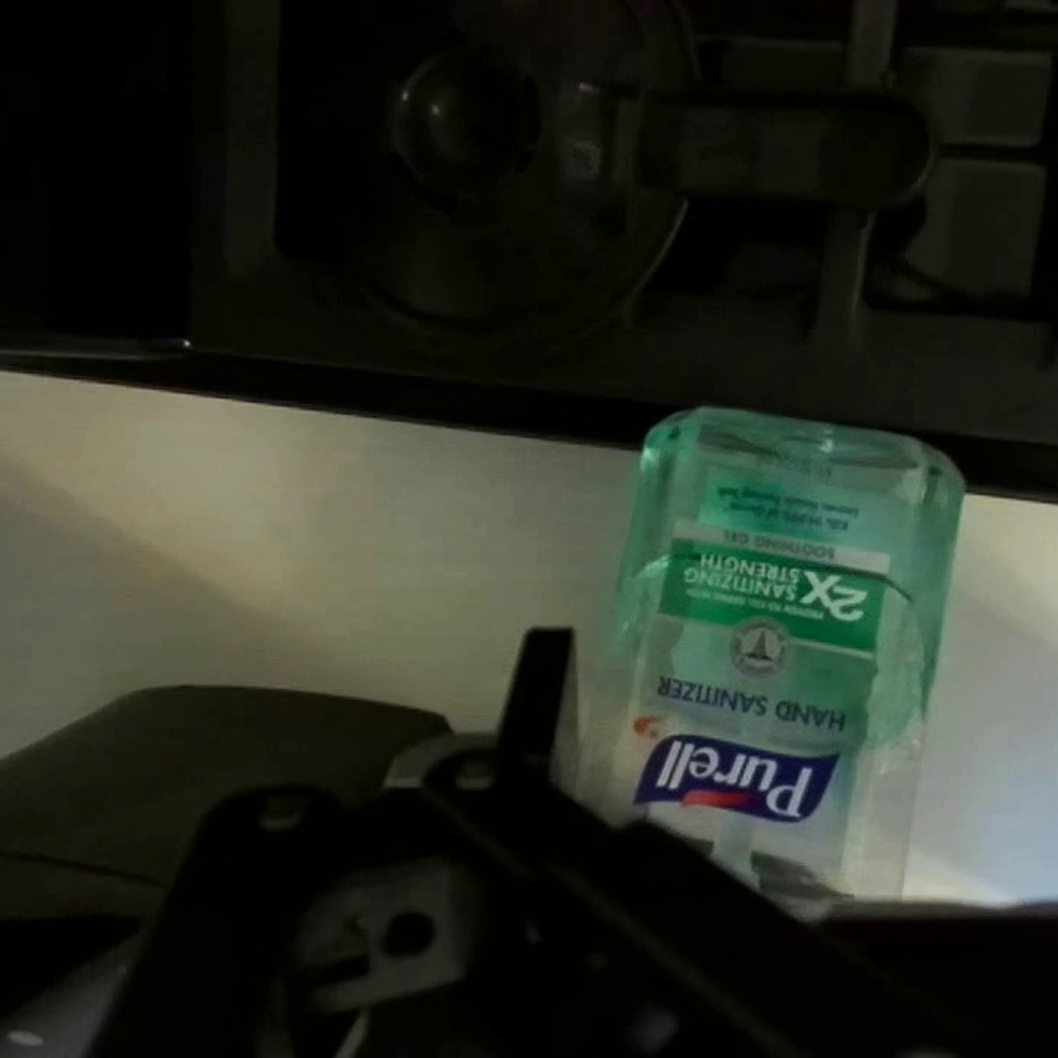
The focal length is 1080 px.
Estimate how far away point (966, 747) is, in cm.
27.1
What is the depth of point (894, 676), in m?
0.22
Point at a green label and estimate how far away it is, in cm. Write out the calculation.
Position in the image: (731, 585)
Edge pixels: (668, 576), (879, 616)
Apparent size = sqrt((879 - 668)**2 + (616 - 576)**2) = 215 px
True size ~ 4.5 cm
Distance = focal length * true size / apparent size = 1080 * 4.5 / 215 = 22.6 cm
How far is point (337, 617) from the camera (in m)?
0.30
